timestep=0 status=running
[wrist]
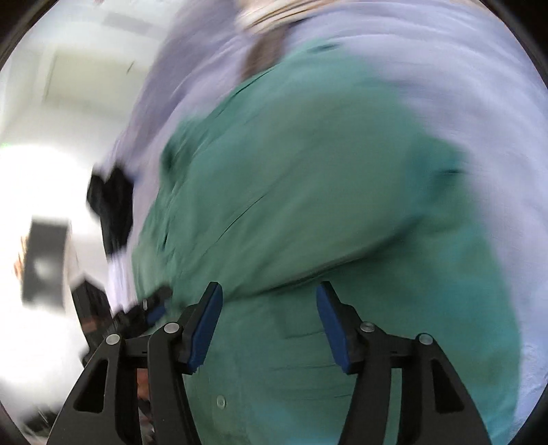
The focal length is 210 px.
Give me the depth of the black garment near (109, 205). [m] 0.53 m
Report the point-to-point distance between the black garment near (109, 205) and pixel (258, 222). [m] 0.62 m
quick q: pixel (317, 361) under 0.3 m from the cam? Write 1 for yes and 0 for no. 1
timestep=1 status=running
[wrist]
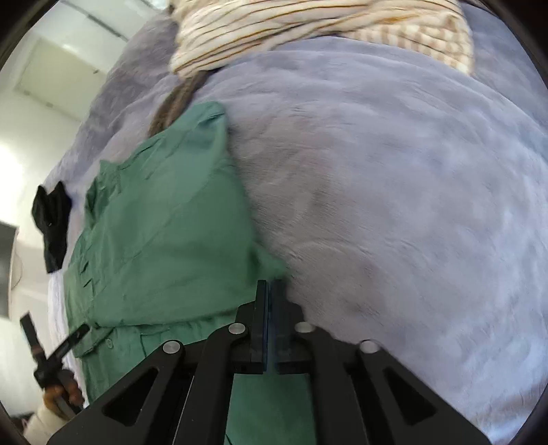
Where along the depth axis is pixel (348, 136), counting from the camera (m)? 0.14 m
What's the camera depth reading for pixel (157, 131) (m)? 0.25 m
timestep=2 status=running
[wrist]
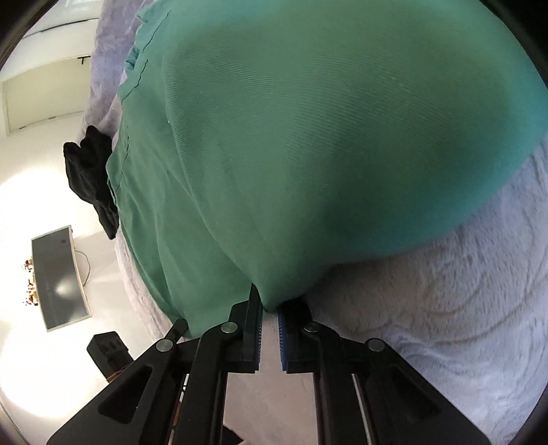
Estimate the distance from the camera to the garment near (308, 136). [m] 0.06 m
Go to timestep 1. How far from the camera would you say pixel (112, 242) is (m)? 0.21 m
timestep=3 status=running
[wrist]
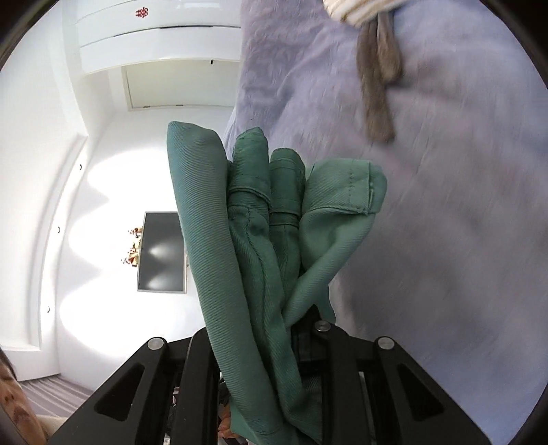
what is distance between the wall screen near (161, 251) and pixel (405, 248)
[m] 1.73 m
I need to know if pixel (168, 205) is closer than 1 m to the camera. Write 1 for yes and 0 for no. 0
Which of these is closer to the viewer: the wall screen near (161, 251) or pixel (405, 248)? pixel (405, 248)
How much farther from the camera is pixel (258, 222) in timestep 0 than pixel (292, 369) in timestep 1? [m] 0.11 m
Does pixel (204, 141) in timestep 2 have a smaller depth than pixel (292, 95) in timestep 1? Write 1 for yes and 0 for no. 1
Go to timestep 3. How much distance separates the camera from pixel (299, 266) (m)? 0.09 m
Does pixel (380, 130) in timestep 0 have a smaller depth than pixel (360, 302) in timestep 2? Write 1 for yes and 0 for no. 0
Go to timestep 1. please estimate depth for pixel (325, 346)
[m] 0.06 m
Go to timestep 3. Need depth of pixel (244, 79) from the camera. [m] 0.45 m
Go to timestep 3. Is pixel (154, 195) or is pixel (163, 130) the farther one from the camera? pixel (163, 130)
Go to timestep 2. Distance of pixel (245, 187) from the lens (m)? 0.09 m
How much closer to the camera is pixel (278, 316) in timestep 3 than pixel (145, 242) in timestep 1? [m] 0.12 m
